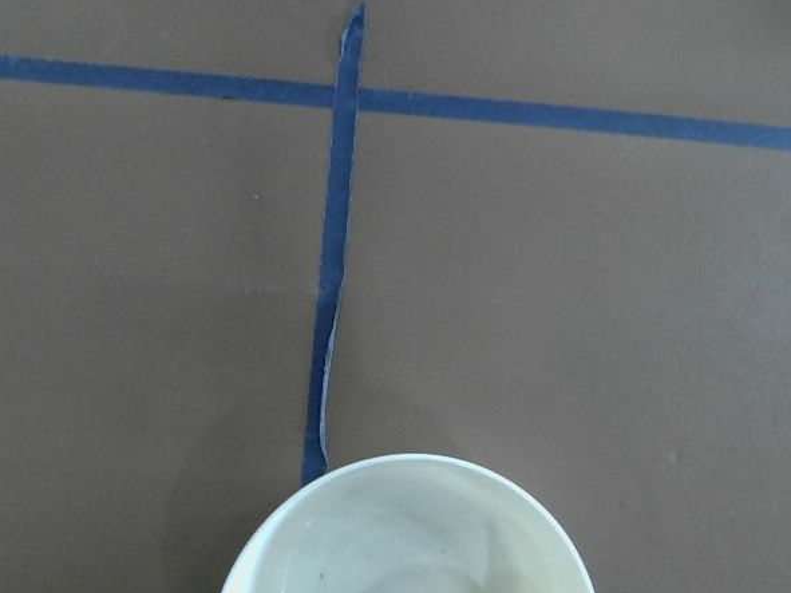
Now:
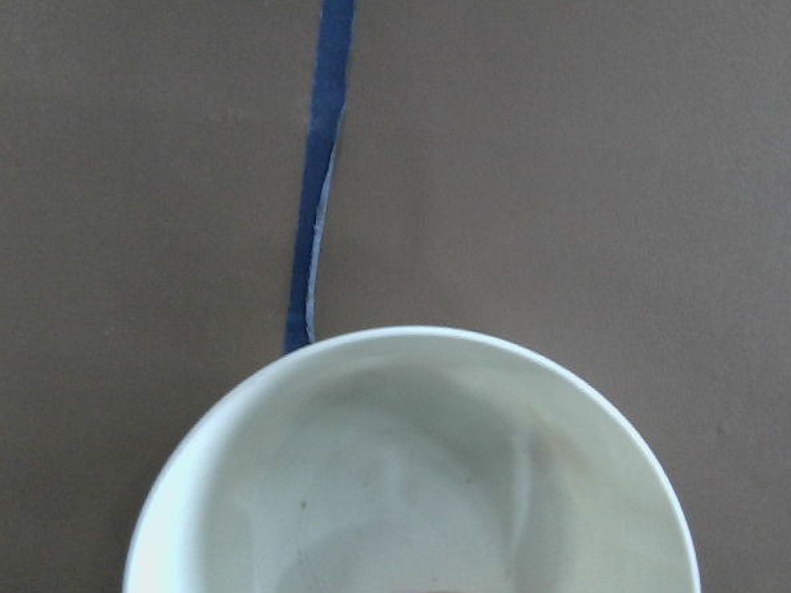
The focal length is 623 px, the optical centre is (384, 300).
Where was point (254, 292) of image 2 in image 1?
[281, 417]
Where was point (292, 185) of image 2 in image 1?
[307, 338]
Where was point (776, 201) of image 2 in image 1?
[651, 337]
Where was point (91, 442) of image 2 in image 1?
[160, 537]
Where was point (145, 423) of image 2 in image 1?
[201, 520]
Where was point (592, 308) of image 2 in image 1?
[526, 419]
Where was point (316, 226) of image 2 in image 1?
[325, 368]
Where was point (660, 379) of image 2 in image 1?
[577, 469]
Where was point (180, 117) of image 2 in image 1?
[223, 290]
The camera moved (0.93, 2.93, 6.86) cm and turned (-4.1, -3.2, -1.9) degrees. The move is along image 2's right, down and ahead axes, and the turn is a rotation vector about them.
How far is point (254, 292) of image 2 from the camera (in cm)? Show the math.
In image 1: (281, 417)
Lens distortion: small
Corrected for the turn = (281, 417) rotated by (4.1, 3.2, 1.9) degrees = (314, 368)
Shift in y = 368 - 292 = 76 px
Pixels from centre = 368 - 300 = 68 px
Depth = (focal length * move down - pixels from centre * move ahead) / shift = (623 * 2.93 - 68 * 6.86) / 76 = (1825.39 - 466.48) / 76 = 1358.91 / 76 = 17.9 cm
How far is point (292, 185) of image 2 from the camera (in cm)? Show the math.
In image 1: (307, 338)
Lens distortion: small
Corrected for the turn = (307, 338) rotated by (4.1, 3.2, 1.9) degrees = (342, 291)
Shift in y = 291 - 185 = 106 px
Pixels from centre = 291 - 300 = -9 px
Depth = (focal length * move down - pixels from centre * move ahead) / shift = (623 * 2.93 - (-9) * 6.86) / 106 = (1825.39 - (-61.74)) / 106 = 1887.13 / 106 = 17.8 cm
